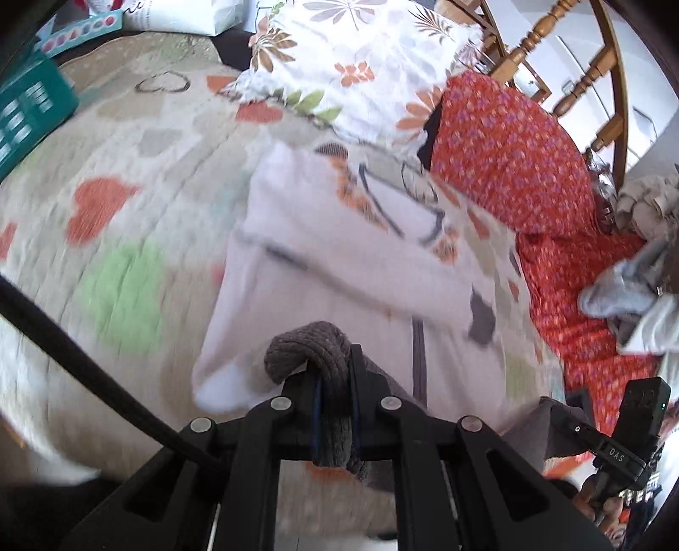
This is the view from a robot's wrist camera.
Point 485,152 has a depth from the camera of 539mm.
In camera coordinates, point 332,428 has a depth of 101mm.
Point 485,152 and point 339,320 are 616mm apart.
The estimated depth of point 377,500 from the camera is 180mm.
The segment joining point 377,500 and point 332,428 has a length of 167mm.
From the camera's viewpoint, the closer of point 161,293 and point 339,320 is point 161,293.
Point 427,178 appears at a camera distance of 545mm.
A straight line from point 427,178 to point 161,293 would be 570mm long.
